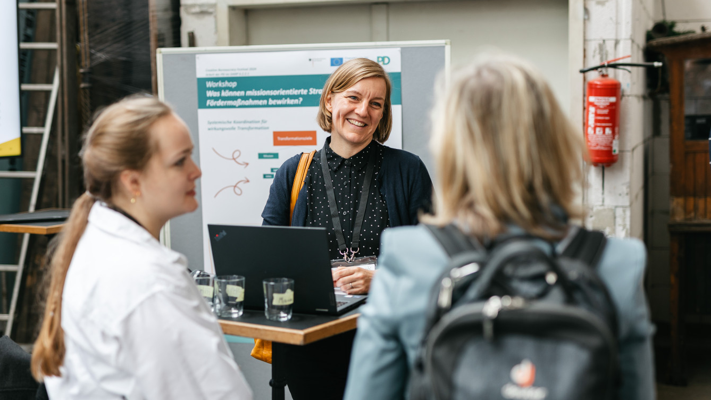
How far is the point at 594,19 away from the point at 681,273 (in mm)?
1491

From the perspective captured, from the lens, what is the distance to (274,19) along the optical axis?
12.4 ft

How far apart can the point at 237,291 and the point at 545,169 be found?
99 cm

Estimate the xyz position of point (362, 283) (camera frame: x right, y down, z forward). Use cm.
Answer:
(2, 23, 176)

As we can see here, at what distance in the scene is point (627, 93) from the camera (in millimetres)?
3214

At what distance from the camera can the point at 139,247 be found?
117 cm

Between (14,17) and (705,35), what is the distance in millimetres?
3344

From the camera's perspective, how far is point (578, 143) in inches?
35.9

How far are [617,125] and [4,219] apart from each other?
9.10 ft

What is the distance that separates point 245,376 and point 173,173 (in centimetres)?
200

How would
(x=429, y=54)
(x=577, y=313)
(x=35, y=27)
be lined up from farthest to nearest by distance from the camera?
(x=35, y=27) > (x=429, y=54) > (x=577, y=313)

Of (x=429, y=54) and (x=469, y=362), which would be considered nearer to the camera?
(x=469, y=362)

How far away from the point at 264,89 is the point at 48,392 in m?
1.93

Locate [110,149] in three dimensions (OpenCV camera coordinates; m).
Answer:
(-0.48, -0.10, 1.23)

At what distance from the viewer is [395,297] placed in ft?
2.92

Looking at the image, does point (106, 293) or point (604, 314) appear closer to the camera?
point (604, 314)

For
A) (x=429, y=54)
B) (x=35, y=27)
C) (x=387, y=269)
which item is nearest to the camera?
(x=387, y=269)

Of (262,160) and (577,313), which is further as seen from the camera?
(262,160)

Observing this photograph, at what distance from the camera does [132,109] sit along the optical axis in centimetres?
126

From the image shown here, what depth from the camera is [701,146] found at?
3611mm

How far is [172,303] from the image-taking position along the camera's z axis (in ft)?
3.68

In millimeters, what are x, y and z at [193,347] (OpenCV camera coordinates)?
(-294, 267, 1138)

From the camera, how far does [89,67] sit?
3.31 meters
